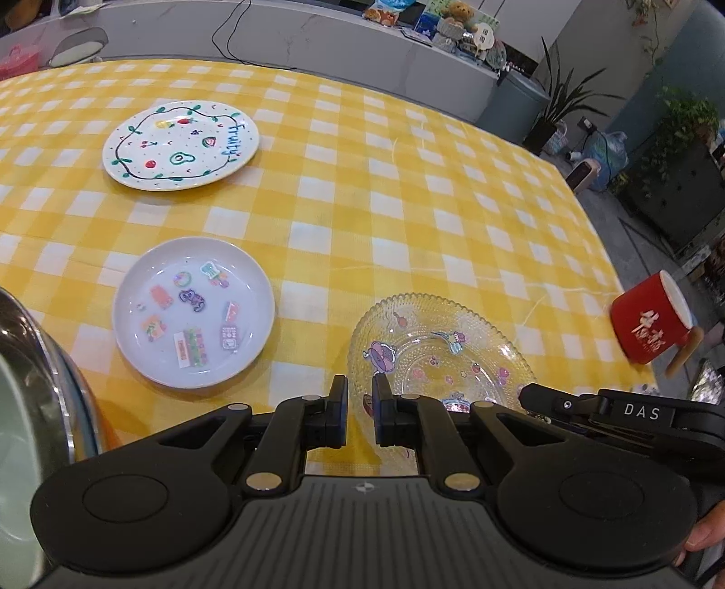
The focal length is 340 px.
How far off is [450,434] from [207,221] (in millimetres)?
204

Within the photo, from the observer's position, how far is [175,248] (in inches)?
7.07

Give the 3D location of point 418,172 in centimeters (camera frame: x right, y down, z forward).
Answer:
(5.5, -13.2, 32.4)

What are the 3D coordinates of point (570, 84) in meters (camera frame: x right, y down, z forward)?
(1.139, -1.207, 1.319)

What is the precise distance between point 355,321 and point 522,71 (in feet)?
6.27

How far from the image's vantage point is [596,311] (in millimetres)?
318

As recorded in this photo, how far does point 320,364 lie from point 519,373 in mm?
127

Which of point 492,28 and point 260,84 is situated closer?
point 260,84

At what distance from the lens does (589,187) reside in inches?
66.20

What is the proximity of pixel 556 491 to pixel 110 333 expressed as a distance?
206 mm

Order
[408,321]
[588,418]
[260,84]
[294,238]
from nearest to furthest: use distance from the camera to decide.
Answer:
[588,418], [408,321], [294,238], [260,84]

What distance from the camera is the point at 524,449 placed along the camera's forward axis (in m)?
0.07

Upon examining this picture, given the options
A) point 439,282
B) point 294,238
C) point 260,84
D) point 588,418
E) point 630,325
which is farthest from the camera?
point 260,84

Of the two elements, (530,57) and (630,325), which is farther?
(530,57)

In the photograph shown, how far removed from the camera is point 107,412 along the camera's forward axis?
12.9 cm

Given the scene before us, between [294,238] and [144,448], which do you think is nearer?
[144,448]

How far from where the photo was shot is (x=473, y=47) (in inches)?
47.93

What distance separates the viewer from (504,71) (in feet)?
3.99

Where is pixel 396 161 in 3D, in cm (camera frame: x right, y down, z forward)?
(3.2, -14.3, 32.1)

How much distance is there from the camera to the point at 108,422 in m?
0.13

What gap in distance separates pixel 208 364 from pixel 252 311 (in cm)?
3.9

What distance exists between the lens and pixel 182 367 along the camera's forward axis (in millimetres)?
155

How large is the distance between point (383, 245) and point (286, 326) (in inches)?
4.00
